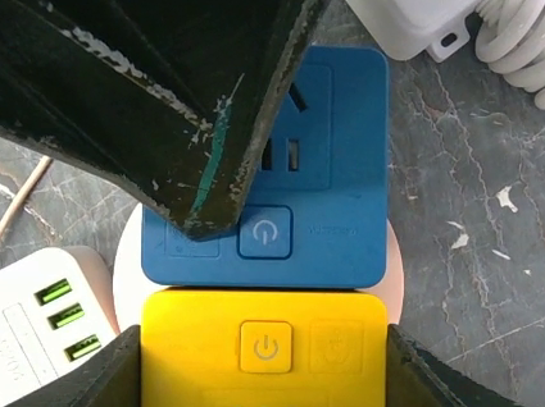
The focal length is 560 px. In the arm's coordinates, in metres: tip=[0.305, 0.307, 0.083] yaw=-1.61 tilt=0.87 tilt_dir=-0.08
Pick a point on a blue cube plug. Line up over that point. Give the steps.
Blue cube plug: pixel (307, 242)
Spot straight below the gripper: (265, 335)
Gap right in the image ≈ 0.009 m
Gap up in the image ≈ 0.024 m
Image right, in the arm's axes = (cos(yaw), sin(yaw)) = (cos(-1.61), sin(-1.61)) = (-0.039, -0.999)
Image up, in the arm's axes = (-sin(yaw), cos(yaw)) = (0.999, -0.039)
Move = gap right × image right + gap up × image up = 0.009 × (-0.039, -0.999) + 0.024 × (0.999, -0.039) = (0.024, -0.010) m
New position = tip + move = (0.305, 0.307) + (0.024, -0.010) = (0.329, 0.297) m
Length of the move = √(0.024² + (-0.010)²) = 0.026 m
Lined up to begin with (within 0.02 m)? 0.026 ≥ 0.02, so no
